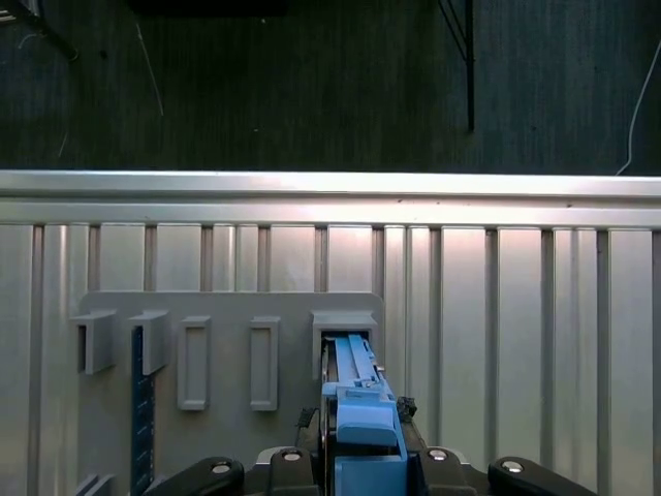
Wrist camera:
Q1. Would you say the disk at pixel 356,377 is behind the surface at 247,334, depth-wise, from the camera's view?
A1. No.

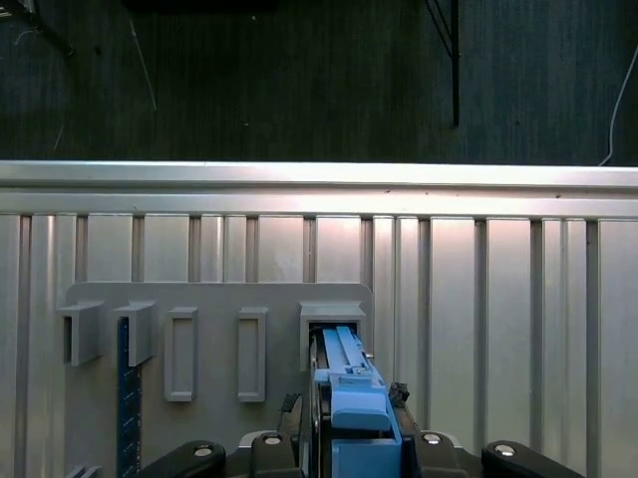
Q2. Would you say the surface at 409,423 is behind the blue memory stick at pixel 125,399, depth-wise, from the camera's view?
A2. No.

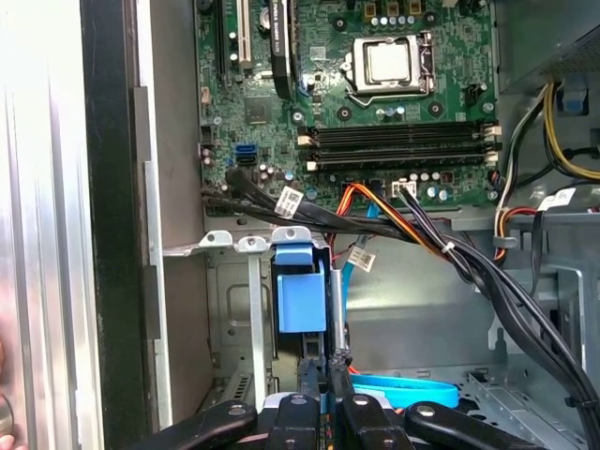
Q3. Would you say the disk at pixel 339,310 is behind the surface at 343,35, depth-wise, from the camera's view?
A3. No.

